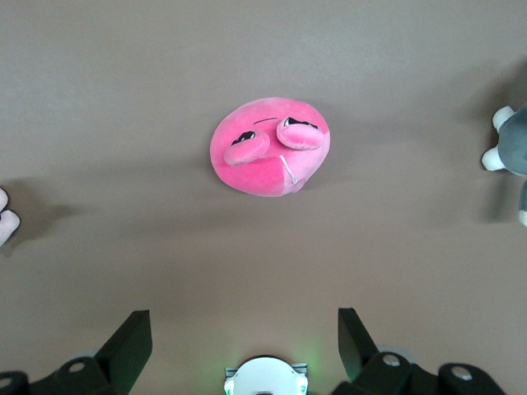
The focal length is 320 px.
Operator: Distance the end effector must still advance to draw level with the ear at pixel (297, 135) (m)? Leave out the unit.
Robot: 0.237
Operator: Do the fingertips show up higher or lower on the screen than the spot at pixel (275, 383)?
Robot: higher
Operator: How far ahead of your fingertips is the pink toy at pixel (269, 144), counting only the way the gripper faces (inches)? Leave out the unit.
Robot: 10.9
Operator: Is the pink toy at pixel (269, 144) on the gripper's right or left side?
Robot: right
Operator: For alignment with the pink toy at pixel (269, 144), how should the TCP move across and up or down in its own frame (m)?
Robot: 0.019 to the right, 0.101 up
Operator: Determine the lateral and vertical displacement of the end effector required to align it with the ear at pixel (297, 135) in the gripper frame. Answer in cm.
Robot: 5.2 to the right, 11.0 up
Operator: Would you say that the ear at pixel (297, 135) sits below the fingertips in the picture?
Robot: no
